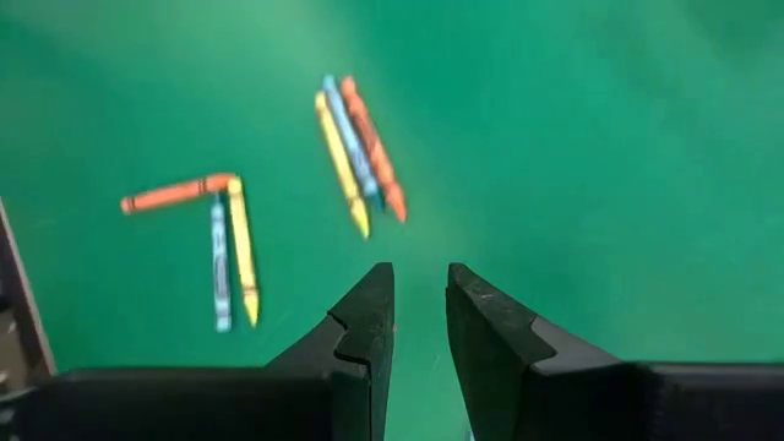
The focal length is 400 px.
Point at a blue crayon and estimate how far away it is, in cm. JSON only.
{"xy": [360, 165], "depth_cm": 23.0}
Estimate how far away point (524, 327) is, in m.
0.070
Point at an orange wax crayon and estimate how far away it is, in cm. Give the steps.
Location: (355, 104)
Edges: (344, 79), (404, 221)
Span in the image = sqrt((404 - 344)^2 + (221 - 79)^2) = 154 px
True span ≈ 9.5 cm
Depth = focal length * true span / span in the image = 400 * 9.5 / 154 = 24.7 cm
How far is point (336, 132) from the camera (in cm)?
23.9
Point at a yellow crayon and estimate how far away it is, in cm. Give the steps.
Location: (355, 201)
Edges: (318, 94), (367, 237)
Span in the image = sqrt((367 - 318)^2 + (237 - 94)^2) = 151 px
True span ≈ 9.5 cm
Depth = focal length * true span / span in the image = 400 * 9.5 / 151 = 25.2 cm
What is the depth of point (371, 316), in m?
0.074
